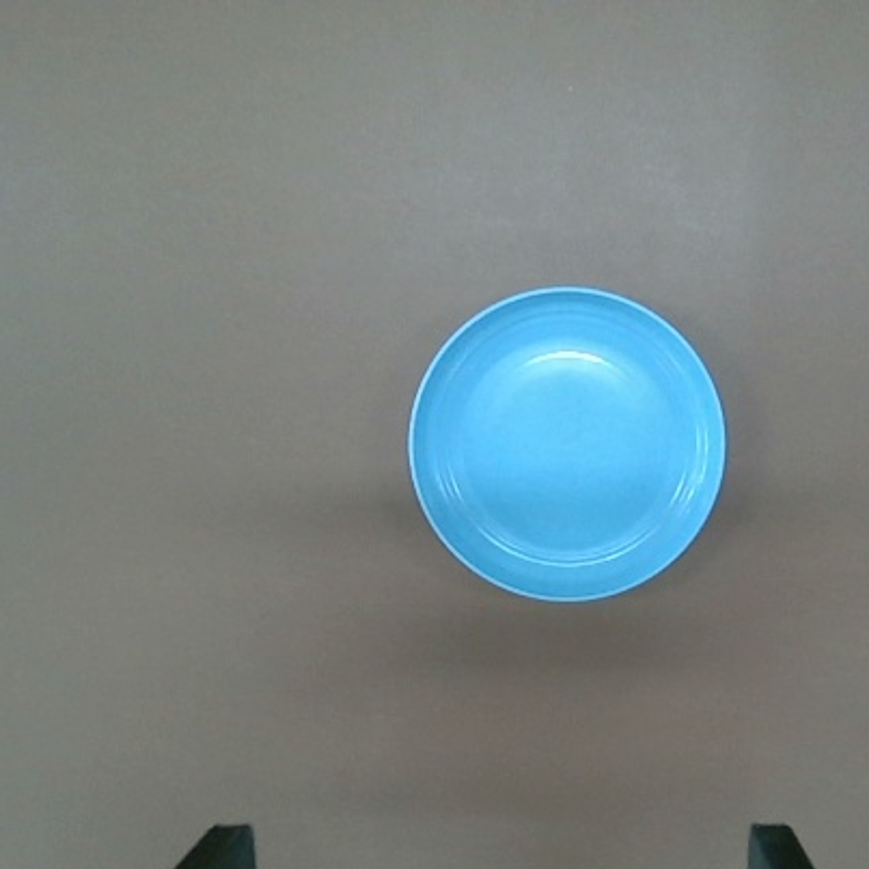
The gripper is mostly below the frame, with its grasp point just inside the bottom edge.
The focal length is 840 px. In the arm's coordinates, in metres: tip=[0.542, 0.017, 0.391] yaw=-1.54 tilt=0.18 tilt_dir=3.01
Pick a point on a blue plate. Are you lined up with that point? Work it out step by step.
Blue plate: pixel (566, 419)
Going straight down, the gripper lands at: (557, 463)
Error right in the picture ≈ 0.006 m
Error up in the picture ≈ 0.029 m
Picture right, in the arm's axes = (cos(yaw), sin(yaw)) = (cos(-1.54), sin(-1.54)) = (0.031, -1.000)
Picture up, in the arm's axes = (-sin(yaw), cos(yaw)) = (1.000, 0.031)
Move = error right × picture right + error up × picture up = 0.006 × (0.031, -1.000) + 0.029 × (1.000, 0.031) = (0.029, -0.005) m
Goal = tip + move = (0.542, 0.017) + (0.029, -0.005) = (0.571, 0.012) m
Distance to move = √(0.029² + (-0.005)²) = 0.029 m
Lined up (within 0.02 m)? 0.029 ≥ 0.02, so no
